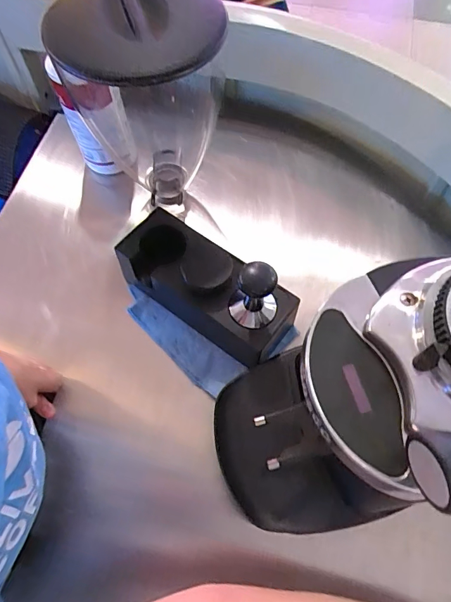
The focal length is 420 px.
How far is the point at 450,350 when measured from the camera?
261 mm

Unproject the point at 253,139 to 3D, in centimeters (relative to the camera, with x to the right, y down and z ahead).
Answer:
(5.1, -29.7, 77.9)

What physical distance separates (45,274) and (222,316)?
308 millimetres

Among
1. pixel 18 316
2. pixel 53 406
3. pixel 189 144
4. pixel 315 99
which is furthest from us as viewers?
pixel 315 99

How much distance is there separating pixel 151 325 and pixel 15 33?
22.64 inches

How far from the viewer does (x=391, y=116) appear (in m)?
0.675

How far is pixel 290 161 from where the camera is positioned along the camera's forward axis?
79.6 centimetres

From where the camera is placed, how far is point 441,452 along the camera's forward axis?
221mm

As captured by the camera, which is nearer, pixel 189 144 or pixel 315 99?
pixel 189 144

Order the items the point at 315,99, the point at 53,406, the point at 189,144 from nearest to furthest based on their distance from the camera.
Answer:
1. the point at 53,406
2. the point at 189,144
3. the point at 315,99

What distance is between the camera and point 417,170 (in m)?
0.716

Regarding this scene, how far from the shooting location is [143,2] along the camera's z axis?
18.22 inches

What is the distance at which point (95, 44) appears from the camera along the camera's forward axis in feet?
1.423

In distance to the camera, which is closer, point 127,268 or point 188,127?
point 127,268

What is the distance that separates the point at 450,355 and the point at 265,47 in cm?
61.9

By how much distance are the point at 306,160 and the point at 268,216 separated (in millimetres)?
145

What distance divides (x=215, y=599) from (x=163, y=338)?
0.340 metres

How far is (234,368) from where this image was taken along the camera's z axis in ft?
1.840

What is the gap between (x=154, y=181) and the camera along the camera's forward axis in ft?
2.188

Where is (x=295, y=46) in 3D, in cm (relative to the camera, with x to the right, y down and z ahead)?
(11.3, -40.9, 68.5)

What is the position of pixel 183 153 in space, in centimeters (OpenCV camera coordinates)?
(-6.8, -23.9, 68.7)

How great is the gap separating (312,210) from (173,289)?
0.471 m

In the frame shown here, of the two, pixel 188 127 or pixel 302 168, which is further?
pixel 302 168
